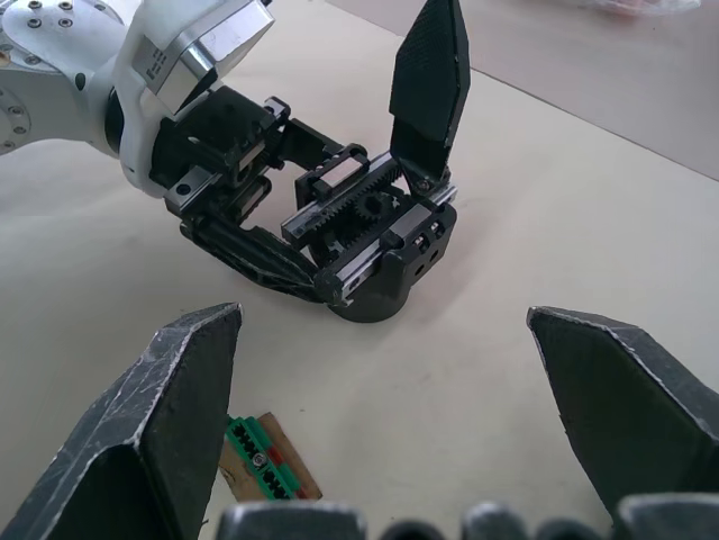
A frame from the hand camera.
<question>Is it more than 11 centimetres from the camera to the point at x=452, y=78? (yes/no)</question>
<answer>Yes</answer>
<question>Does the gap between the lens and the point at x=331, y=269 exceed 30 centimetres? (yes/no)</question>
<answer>No</answer>
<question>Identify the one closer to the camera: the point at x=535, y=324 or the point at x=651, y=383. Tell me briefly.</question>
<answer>Looks like the point at x=651, y=383.</answer>
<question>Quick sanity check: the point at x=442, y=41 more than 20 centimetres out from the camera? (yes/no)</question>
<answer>No</answer>
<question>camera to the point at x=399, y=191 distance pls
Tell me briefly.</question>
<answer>Roughly 18.4 centimetres.</answer>
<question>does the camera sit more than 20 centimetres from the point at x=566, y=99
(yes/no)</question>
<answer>Yes</answer>
